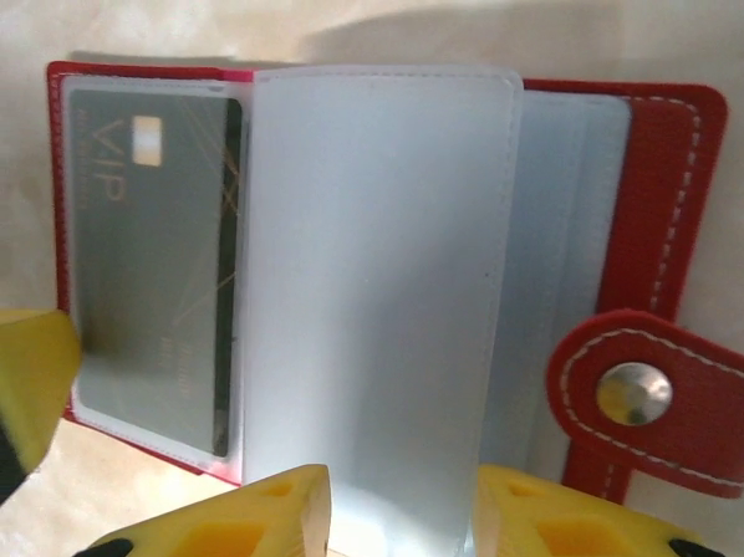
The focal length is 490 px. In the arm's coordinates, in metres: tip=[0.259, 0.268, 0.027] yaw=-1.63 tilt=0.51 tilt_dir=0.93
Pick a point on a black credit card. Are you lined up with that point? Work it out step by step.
Black credit card: at (153, 158)
Going straight down, the gripper lands at: (413, 474)
Offset right in the image ~ -0.066 m
Offset up in the image ~ 0.065 m
Image right, in the arm's axes = (cos(yaw), sin(yaw)) = (cos(-1.63), sin(-1.63)) = (-0.059, -0.998)
Image up, in the arm's axes = (-sin(yaw), cos(yaw)) = (0.998, -0.059)
Move = offset right * image right + offset up * image up = -0.066 * (-0.059, -0.998) + 0.065 * (0.998, -0.059) = (0.069, 0.062) m
New position = tip + move = (0.259, 0.268) + (0.069, 0.062) = (0.328, 0.330) m
Distance to move = sqrt(0.069**2 + 0.062**2) = 0.093 m
Lined up (within 0.02 m)? 0.093 >= 0.02, so no
